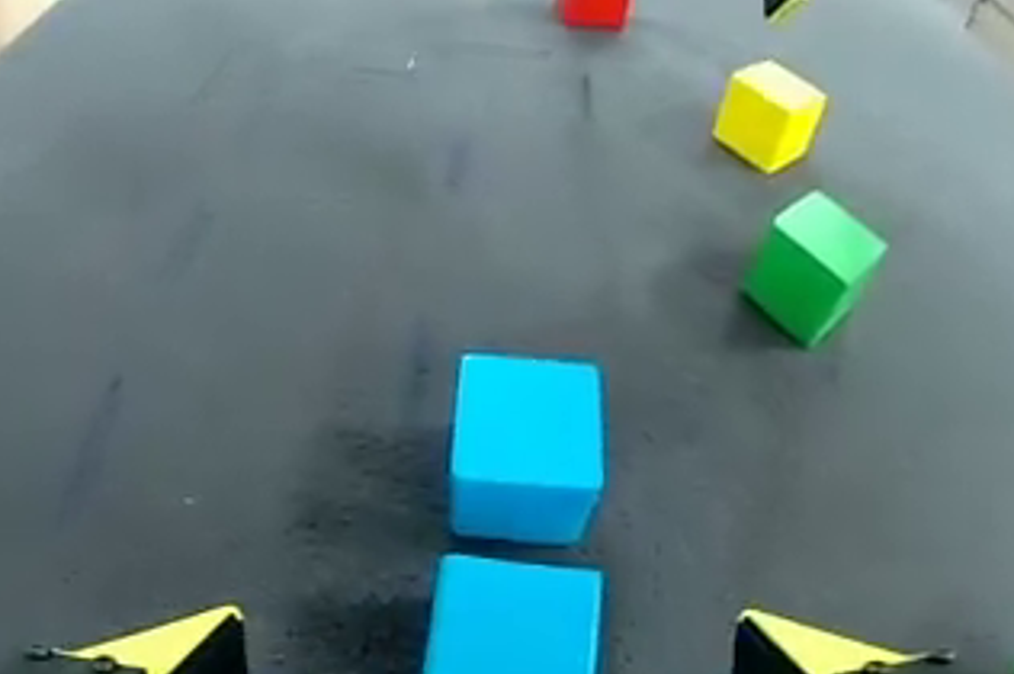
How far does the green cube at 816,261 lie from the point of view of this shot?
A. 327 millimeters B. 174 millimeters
B
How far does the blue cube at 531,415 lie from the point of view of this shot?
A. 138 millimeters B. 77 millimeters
A
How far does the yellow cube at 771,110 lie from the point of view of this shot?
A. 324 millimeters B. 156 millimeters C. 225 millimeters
C
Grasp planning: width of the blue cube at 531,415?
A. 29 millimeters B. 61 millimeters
A
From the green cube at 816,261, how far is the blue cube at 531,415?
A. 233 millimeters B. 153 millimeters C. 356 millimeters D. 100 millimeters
D
